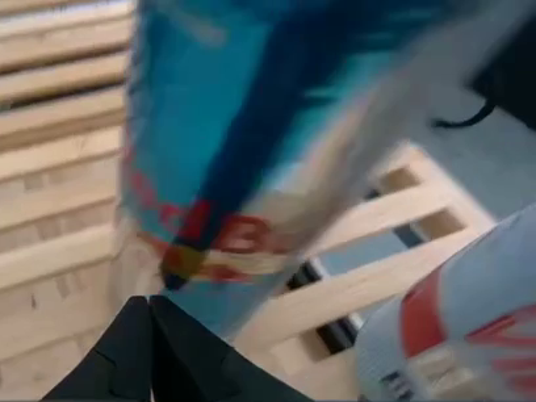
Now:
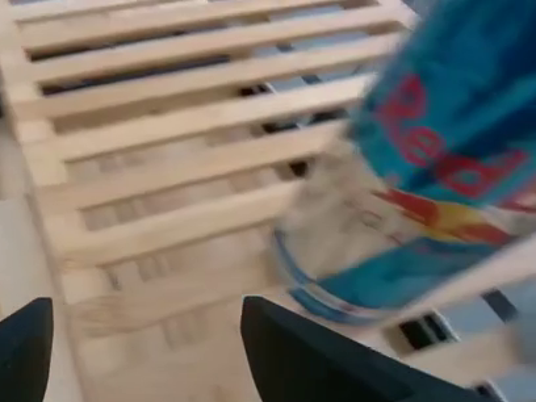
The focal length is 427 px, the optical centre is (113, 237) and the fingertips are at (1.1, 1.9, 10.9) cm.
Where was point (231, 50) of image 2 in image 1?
[104, 79]
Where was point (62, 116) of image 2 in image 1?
out of view
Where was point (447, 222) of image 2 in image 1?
[190, 263]
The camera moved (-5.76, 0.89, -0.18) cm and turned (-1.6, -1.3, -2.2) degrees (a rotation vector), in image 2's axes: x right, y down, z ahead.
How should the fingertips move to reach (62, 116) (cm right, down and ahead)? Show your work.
Match in image 1: out of view, so can't triangulate
Estimated depth ≈ 20.1 cm
Right of the camera = (x - centre x) * depth / focal length = (62 - 113) * 20.1 / 427 = -2.4 cm
Down from the camera = (y - centre y) * depth / focal length = (116 - 237) * 20.1 / 427 = -5.7 cm
Offset = (right, down, depth) - fingertips = (-2.4, -5.7, 20.1) - (1.1, 1.9, 10.9) = (-3.5, -7.6, 9.2) cm
Between the fingers? no
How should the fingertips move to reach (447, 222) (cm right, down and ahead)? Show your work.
Match in image 1: (190, 263)
Lens distortion: small
With the camera's turn undone = (190, 263) rotated by (1.6, 1.3, 2.2) degrees = (199, 254)
Parallax in x = 199 - 447 = -248 px
Pixels from centre = 199 - 113 = 86 px
Depth = (focal length * move right - pixels from centre * move ahead) / parallax = (427 * (-5.76) - 86 * (-0.18)) / (-248) = (-2459.52 - (-15.48)) / (-248) = -2444.04 / (-248) = 9.9 cm
Right of the camera = (x - centre x) * depth / focal length = (447 - 113) * 9.9 / 427 = 7.7 cm
Down from the camera = (y - centre y) * depth / focal length = (222 - 237) * 9.9 / 427 = -0.3 cm
Offset = (right, down, depth) - fingertips = (7.7, -0.3, 9.9) - (1.1, 1.9, 10.9) = (6.6, -2.2, -1.0) cm
Between the fingers? no
